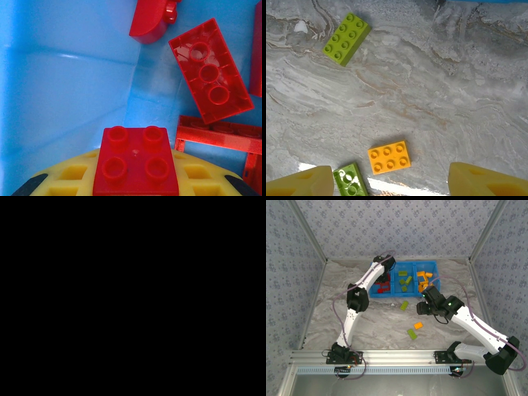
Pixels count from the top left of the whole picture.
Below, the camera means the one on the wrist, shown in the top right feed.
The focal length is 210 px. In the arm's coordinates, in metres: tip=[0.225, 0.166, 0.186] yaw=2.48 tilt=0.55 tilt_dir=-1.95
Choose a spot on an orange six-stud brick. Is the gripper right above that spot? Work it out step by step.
Orange six-stud brick: at (388, 157)
Where the gripper would land: (412, 134)
Gap right in the image ≈ -0.029 m
Gap up in the image ≈ -0.026 m
Image right, in the arm's axes = (cos(yaw), sin(yaw)) = (cos(2.48), sin(2.48)) = (-0.789, 0.614)
Image up, in the arm's axes = (-sin(yaw), cos(yaw)) = (-0.614, -0.789)
Move = gap right * image right + gap up * image up = -0.029 * (-0.789, 0.614) + (-0.026) * (-0.614, -0.789) = (0.039, 0.003) m
New position = tip + move = (0.225, 0.166) + (0.039, 0.003) = (0.264, 0.169) m
Length of the move = sqrt(0.039^2 + 0.003^2) = 0.039 m
Lined up (within 0.02 m)? 0.039 >= 0.02, so no
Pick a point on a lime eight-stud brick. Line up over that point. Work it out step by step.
Lime eight-stud brick: at (345, 39)
Where the gripper would land: (412, 134)
Gap right in the image ≈ -0.082 m
Gap up in the image ≈ 0.124 m
Image right, in the arm's axes = (cos(yaw), sin(yaw)) = (cos(2.48), sin(2.48)) = (-0.789, 0.614)
Image up, in the arm's axes = (-sin(yaw), cos(yaw)) = (-0.614, -0.789)
Move = gap right * image right + gap up * image up = -0.082 * (-0.789, 0.614) + 0.124 * (-0.614, -0.789) = (-0.011, -0.148) m
New position = tip + move = (0.225, 0.166) + (-0.011, -0.148) = (0.214, 0.018) m
Length of the move = sqrt((-0.011)^2 + (-0.148)^2) = 0.148 m
Already lined up (within 0.02 m)? 0.148 >= 0.02, so no
